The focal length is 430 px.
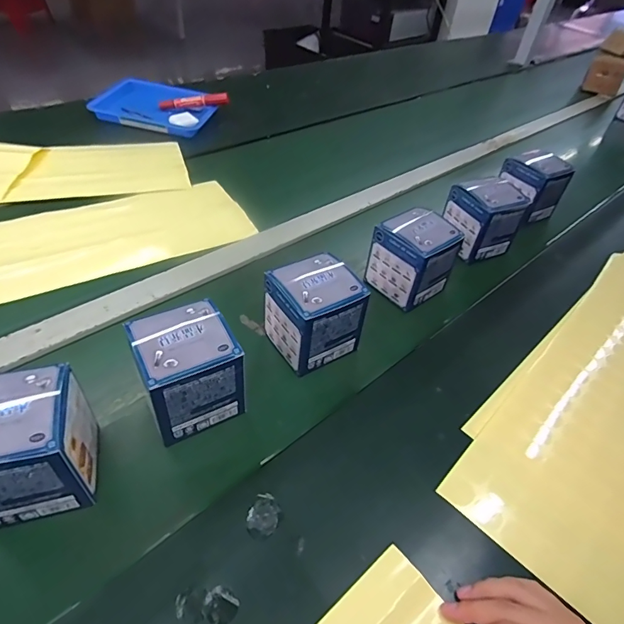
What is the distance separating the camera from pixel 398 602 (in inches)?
12.41

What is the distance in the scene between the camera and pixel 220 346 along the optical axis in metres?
0.367

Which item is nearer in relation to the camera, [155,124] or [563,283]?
[563,283]

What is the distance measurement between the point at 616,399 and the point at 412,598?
329 millimetres

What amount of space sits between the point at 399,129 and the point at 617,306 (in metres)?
0.781

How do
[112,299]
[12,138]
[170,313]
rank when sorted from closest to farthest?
[170,313]
[112,299]
[12,138]

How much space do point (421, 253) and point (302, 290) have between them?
16.0 centimetres

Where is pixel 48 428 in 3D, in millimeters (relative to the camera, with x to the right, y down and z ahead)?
(-184, 81, 298)

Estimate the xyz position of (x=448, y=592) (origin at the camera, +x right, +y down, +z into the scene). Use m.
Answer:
(0.105, 0.216, 0.327)

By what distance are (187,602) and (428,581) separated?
182 millimetres

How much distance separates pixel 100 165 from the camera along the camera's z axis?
2.376 feet

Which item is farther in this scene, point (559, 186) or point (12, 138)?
point (12, 138)

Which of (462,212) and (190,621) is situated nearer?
(190,621)

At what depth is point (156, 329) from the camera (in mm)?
369

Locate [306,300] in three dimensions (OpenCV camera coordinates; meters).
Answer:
(-0.006, -0.011, 0.418)

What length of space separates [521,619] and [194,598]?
0.228 m

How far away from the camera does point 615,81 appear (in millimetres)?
1295

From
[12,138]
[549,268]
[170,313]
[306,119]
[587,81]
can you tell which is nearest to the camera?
[170,313]

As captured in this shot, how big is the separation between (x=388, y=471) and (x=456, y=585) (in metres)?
0.102

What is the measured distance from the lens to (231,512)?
1.161 feet

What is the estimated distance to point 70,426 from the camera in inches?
12.57

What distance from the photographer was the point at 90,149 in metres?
0.748

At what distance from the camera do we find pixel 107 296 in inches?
20.07
